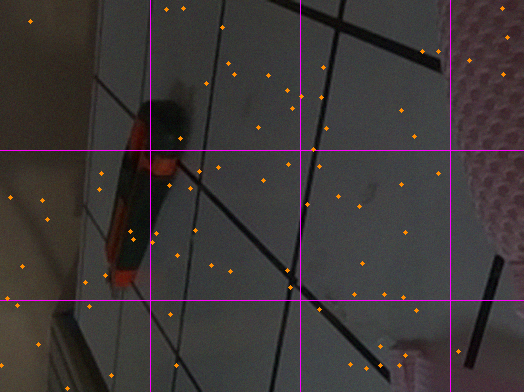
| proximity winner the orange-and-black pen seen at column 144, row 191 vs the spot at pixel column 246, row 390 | The spot at pixel column 246, row 390 |
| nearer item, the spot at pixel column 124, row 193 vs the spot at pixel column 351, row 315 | The spot at pixel column 351, row 315 |
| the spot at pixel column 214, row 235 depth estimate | 0.380 metres |
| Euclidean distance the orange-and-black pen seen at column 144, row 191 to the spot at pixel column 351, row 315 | 0.186 metres |
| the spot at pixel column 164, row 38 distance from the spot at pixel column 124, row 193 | 0.090 metres |
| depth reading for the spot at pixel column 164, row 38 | 0.432 metres |
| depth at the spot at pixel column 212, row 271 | 0.381 metres |
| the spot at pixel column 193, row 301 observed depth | 0.403 metres |
